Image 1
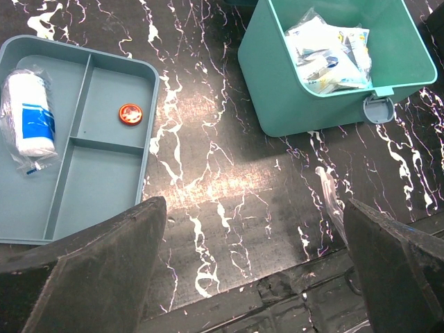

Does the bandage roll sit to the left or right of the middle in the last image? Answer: left
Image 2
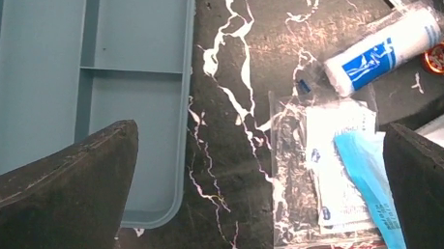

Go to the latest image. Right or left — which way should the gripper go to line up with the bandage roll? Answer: right
